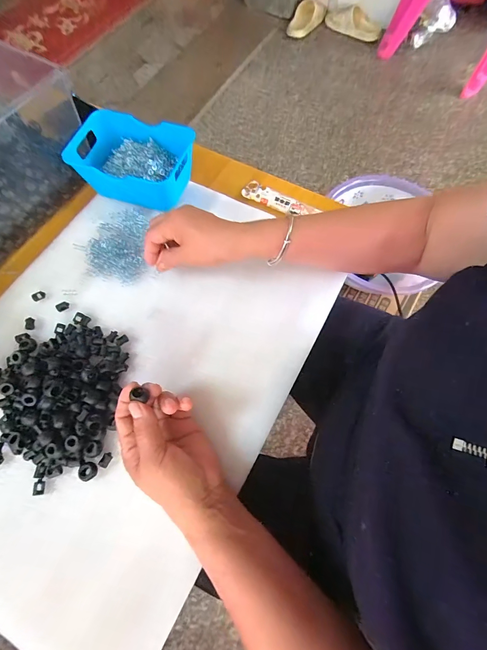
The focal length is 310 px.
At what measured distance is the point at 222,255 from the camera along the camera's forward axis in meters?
0.355

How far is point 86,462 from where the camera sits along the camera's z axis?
32.3cm

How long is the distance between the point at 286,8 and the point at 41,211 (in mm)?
1948

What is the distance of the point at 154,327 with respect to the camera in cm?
39.0

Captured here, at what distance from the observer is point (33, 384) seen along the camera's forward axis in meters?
0.340

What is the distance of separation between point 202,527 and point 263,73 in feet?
5.433

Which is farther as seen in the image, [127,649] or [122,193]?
[122,193]

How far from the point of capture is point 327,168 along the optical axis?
3.844 feet

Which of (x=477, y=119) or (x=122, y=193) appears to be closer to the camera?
(x=122, y=193)

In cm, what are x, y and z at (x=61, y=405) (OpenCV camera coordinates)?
(-19.1, 8.4, 32.9)

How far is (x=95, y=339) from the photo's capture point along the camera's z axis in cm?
37.5

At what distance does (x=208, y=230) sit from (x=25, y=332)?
0.835 ft

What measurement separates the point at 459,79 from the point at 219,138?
1078 mm

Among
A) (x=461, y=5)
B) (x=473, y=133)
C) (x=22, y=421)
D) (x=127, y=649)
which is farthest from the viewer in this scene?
(x=461, y=5)

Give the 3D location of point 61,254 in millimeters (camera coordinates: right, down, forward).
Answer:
(-247, -96, 428)

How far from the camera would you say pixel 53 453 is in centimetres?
32.0

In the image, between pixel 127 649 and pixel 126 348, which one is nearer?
pixel 127 649

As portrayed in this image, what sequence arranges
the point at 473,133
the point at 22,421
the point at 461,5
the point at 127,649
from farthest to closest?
1. the point at 461,5
2. the point at 473,133
3. the point at 22,421
4. the point at 127,649

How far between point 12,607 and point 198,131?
135.6cm

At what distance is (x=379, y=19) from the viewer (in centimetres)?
155.7

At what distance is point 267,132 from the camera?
1227 mm

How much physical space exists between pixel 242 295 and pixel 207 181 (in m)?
0.239

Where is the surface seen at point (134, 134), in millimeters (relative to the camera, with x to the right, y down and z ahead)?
(-154, -269, 445)
